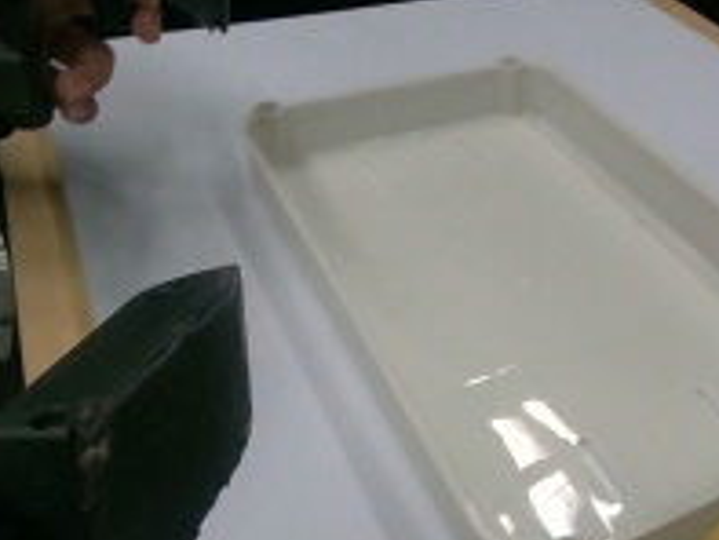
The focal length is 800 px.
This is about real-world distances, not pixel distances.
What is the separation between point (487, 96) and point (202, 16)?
20.9cm

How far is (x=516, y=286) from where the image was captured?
1.295 feet

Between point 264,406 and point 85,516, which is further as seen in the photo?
point 264,406

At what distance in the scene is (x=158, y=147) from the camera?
503mm

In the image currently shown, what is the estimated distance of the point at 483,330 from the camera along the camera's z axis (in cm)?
37.2

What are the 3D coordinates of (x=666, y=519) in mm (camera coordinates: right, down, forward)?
(101, 83, 250)

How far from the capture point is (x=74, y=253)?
1.408ft

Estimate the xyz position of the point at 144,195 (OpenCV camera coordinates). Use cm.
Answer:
(-11.8, -4.2, 46.6)

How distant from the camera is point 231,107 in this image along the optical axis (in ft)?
1.765

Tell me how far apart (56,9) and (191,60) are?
205mm

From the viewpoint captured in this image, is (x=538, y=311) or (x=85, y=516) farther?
(x=538, y=311)

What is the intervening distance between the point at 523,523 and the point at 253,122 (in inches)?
10.49

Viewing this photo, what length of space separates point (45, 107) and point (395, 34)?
1.105 feet

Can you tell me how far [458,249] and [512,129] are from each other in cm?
13.1

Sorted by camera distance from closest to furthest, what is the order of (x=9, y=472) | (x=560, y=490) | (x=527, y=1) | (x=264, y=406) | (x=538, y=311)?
1. (x=9, y=472)
2. (x=560, y=490)
3. (x=264, y=406)
4. (x=538, y=311)
5. (x=527, y=1)

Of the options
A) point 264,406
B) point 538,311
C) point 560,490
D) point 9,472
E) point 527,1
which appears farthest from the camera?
point 527,1

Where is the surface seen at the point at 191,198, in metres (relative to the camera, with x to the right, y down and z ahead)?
(-0.091, -0.040, 0.461)

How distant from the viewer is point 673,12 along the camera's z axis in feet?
2.286

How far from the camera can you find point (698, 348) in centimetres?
35.7

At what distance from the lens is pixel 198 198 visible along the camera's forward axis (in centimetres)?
46.1

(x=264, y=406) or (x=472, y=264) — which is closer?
(x=264, y=406)

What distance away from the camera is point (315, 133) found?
1.567 ft

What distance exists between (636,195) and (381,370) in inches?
8.37
